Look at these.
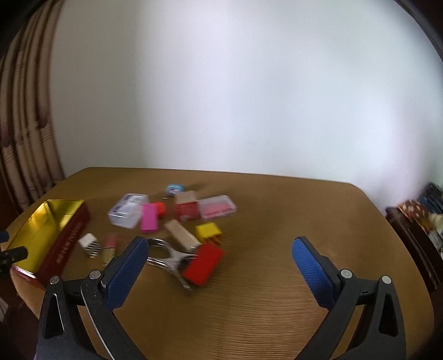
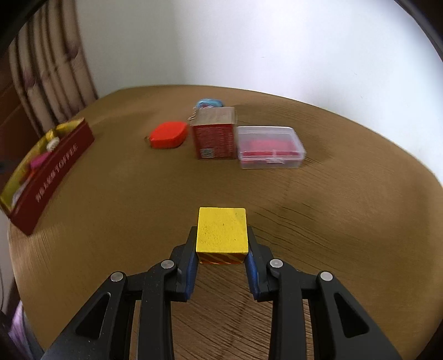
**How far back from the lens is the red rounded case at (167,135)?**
19.4 cm.

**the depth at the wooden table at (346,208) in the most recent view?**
13.1 cm.

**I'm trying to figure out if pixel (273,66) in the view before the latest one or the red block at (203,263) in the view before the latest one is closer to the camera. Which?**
The red block at (203,263) in the view before the latest one.

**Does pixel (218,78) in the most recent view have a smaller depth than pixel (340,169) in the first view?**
Yes.

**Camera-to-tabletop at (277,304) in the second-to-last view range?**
18.4 cm.

